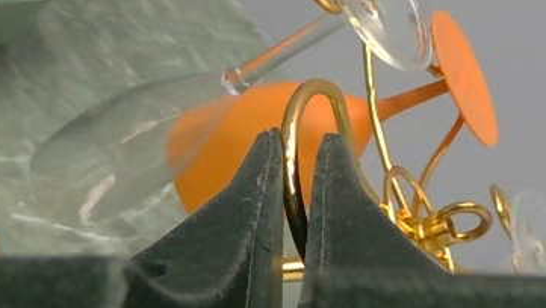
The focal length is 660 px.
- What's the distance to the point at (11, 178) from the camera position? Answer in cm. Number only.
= 50.6
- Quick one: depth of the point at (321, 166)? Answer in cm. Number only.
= 12.2
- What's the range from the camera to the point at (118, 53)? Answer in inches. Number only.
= 24.2
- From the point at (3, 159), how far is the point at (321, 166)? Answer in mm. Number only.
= 437
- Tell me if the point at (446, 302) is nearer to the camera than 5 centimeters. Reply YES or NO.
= YES
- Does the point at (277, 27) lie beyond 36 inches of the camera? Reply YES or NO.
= NO
